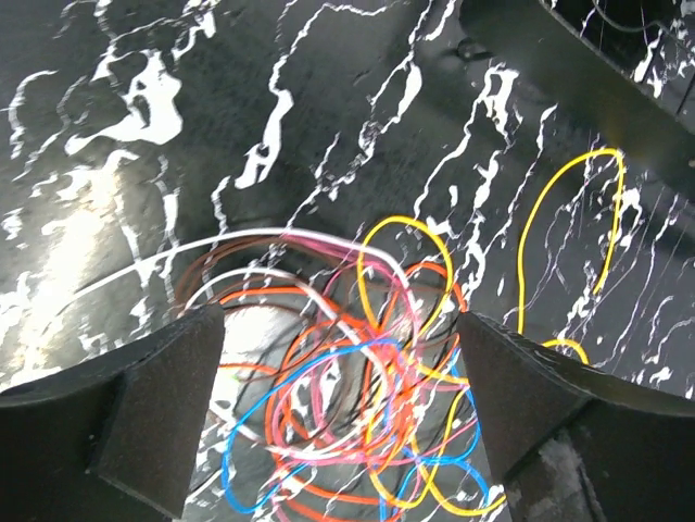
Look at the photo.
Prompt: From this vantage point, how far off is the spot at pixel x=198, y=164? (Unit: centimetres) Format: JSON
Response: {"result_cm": 20.3}

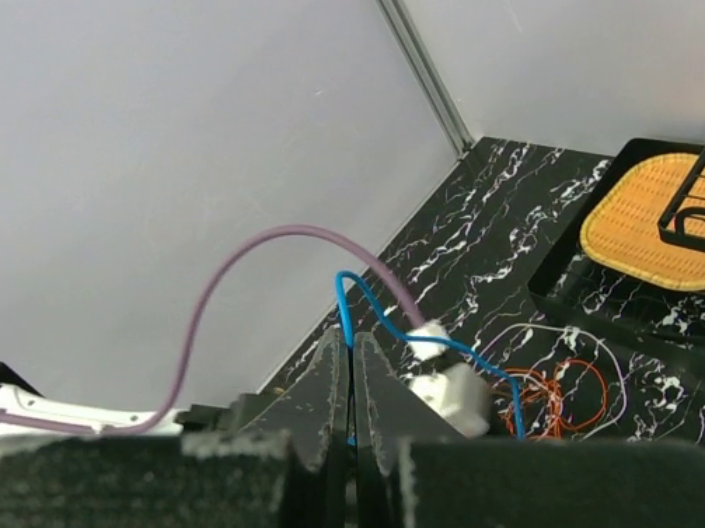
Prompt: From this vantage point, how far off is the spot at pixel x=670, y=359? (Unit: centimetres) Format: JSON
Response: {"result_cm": 59.0}

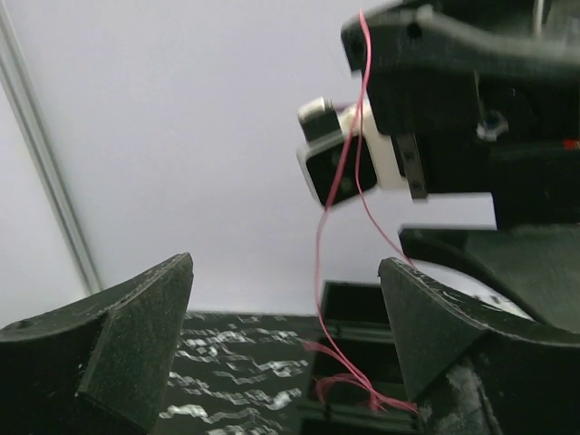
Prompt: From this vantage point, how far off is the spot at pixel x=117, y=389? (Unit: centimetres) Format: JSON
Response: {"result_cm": 8.4}

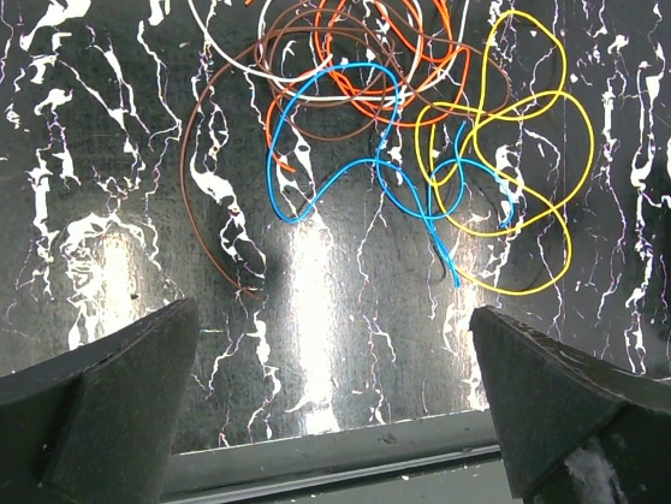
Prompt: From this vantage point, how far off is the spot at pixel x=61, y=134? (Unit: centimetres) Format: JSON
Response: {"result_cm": 28.1}

